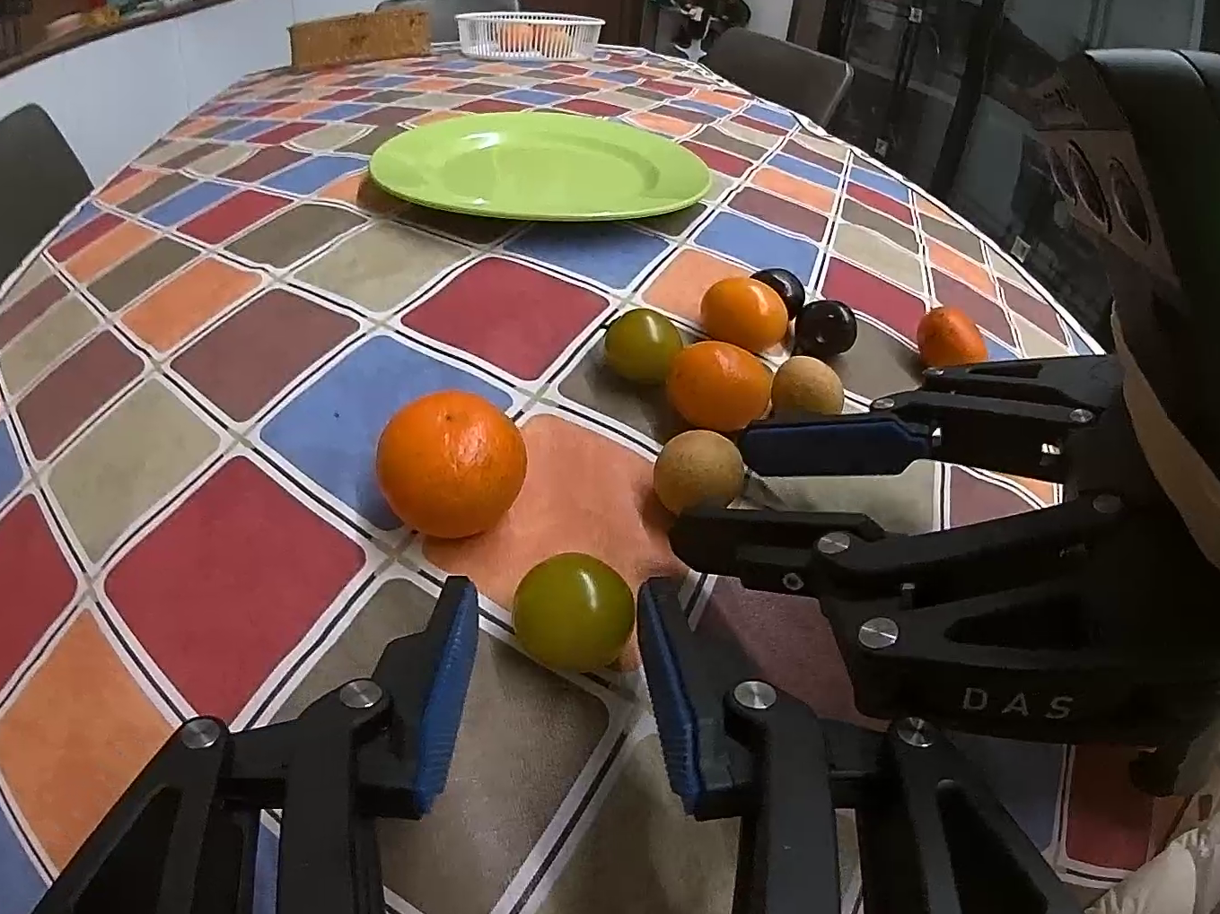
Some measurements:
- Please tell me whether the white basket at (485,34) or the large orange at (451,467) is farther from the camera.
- the white basket
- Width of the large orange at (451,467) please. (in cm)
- 3.8 centimetres
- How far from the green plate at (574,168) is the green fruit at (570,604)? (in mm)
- 320 millimetres
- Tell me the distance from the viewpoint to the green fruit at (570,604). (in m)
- 0.118 metres
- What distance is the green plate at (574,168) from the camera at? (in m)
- 0.343 metres
